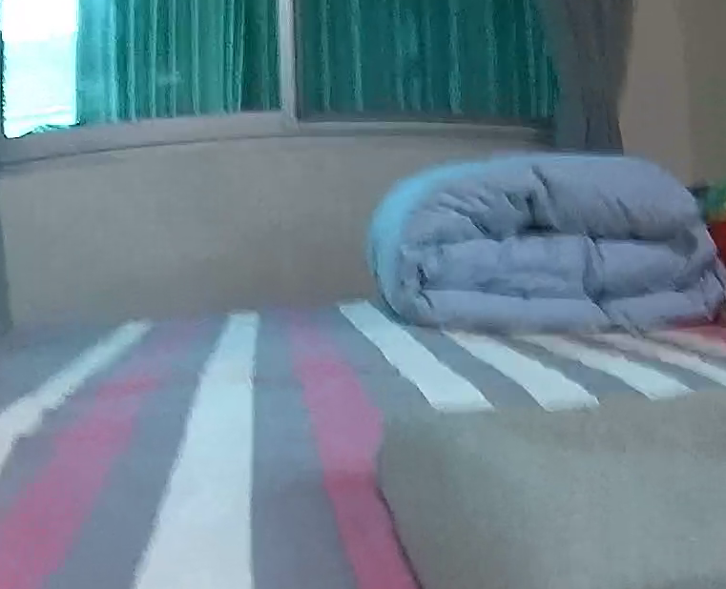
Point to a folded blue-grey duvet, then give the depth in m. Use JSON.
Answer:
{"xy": [546, 239], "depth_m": 1.071}

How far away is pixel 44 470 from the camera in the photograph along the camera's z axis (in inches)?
18.73

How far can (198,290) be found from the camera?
1.855m

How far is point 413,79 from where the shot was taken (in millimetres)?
2041

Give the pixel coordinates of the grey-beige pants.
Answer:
(670, 531)

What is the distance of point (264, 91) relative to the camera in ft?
6.450

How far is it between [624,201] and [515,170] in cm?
17.5

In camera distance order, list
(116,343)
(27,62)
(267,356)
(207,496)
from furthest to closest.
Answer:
(27,62) → (116,343) → (267,356) → (207,496)

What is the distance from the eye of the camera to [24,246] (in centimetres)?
177.6

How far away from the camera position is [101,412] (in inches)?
24.98

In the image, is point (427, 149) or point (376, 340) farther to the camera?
point (427, 149)

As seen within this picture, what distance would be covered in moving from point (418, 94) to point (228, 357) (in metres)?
1.396

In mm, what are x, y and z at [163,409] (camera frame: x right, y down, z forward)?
(-183, 102, 635)

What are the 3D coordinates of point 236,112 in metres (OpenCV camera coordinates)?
(-0.340, -0.509, 1.910)

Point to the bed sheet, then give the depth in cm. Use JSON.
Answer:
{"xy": [220, 464], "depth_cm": 48.0}

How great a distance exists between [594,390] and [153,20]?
1.744 meters

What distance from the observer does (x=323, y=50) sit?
6.530 ft

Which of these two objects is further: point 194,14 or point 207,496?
point 194,14

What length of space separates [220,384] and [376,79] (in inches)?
59.17

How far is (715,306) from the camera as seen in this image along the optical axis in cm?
108.6
